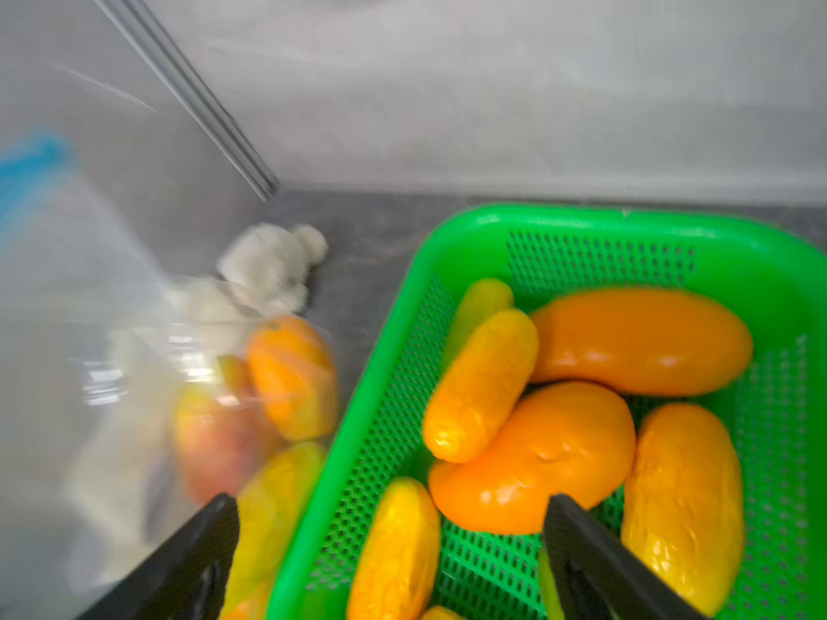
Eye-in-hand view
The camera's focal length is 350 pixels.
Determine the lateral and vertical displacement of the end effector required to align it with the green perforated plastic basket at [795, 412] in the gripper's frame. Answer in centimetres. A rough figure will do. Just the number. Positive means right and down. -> [22, 4]
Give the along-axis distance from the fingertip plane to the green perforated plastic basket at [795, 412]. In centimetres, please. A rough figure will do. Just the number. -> 9
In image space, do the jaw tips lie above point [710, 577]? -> yes
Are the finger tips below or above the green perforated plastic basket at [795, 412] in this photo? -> below
